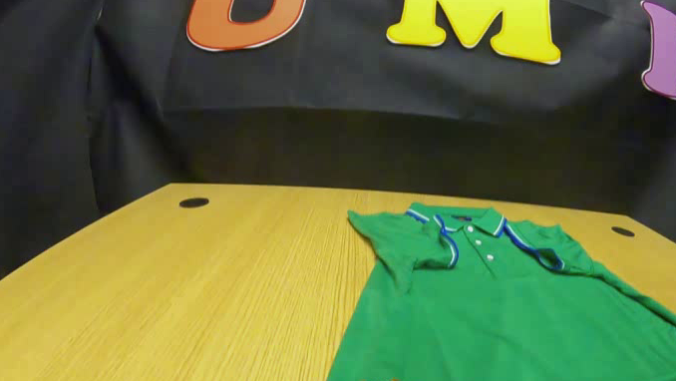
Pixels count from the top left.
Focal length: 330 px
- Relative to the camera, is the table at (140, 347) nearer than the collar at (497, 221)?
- Yes
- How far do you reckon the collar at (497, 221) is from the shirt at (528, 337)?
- 277 mm
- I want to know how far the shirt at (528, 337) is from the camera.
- 196 mm
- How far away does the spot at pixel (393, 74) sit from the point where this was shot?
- 607 mm
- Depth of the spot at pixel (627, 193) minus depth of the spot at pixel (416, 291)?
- 265 mm
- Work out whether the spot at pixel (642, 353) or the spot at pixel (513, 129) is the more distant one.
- The spot at pixel (513, 129)
